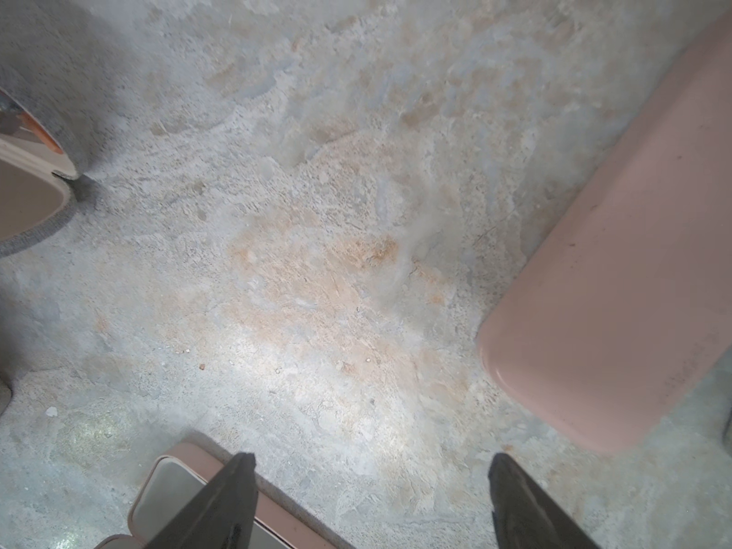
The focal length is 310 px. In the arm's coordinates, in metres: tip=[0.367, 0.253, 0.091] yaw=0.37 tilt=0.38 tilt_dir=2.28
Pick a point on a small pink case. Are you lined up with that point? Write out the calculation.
Small pink case: pixel (172, 489)
Where the gripper would land: (390, 370)
Error right in the image ≈ -0.131 m
Error up in the image ≈ -0.073 m
Image right, in the arm's axes = (cos(yaw), sin(yaw)) = (cos(0.37), sin(0.37)) = (0.932, 0.362)
Image up, in the arm's axes = (-sin(yaw), cos(yaw)) = (-0.362, 0.932)
Move = error right × image right + error up × image up = -0.131 × (0.932, 0.362) + (-0.073) × (-0.362, 0.932) = (-0.096, -0.115) m
Goal = tip + move = (0.367, 0.253) + (-0.096, -0.115) = (0.271, 0.138) m
Distance to move = √((-0.096)² + (-0.115)²) = 0.150 m
Lined up (within 0.02 m)? 0.150 ≥ 0.02, so no
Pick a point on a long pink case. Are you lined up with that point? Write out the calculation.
Long pink case: pixel (646, 266)
Where the gripper would land: (390, 370)
Error right in the image ≈ 0.099 m
Error up in the image ≈ 0.056 m
Image right, in the arm's axes = (cos(yaw), sin(yaw)) = (cos(0.37), sin(0.37)) = (0.932, 0.362)
Image up, in the arm's axes = (-sin(yaw), cos(yaw)) = (-0.362, 0.932)
Move = error right × image right + error up × image up = 0.099 × (0.932, 0.362) + 0.056 × (-0.362, 0.932) = (0.072, 0.088) m
Goal = tip + move = (0.367, 0.253) + (0.072, 0.088) = (0.439, 0.341) m
Distance to move = √(0.072² + 0.088²) = 0.114 m
Lined up (within 0.02 m)? 0.114 ≥ 0.02, so no
